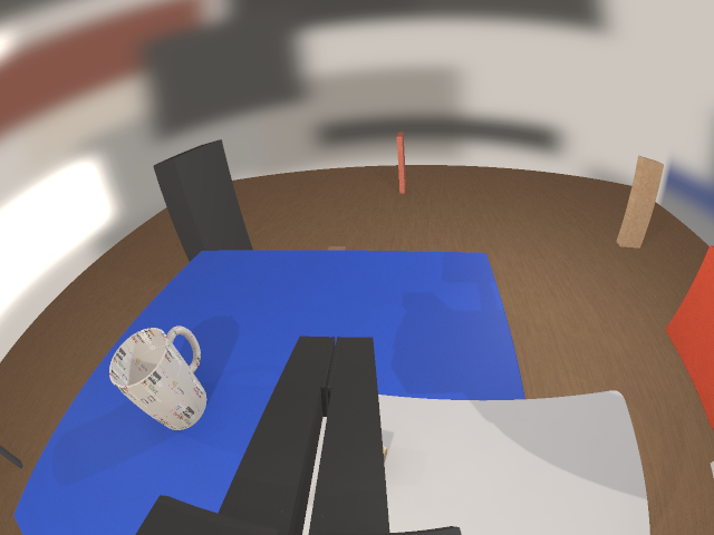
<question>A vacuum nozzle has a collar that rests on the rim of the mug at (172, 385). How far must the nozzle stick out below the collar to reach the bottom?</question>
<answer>~9 cm</answer>
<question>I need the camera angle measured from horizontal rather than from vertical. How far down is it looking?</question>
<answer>~34 degrees</answer>
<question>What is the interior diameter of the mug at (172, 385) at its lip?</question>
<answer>~8 cm</answer>
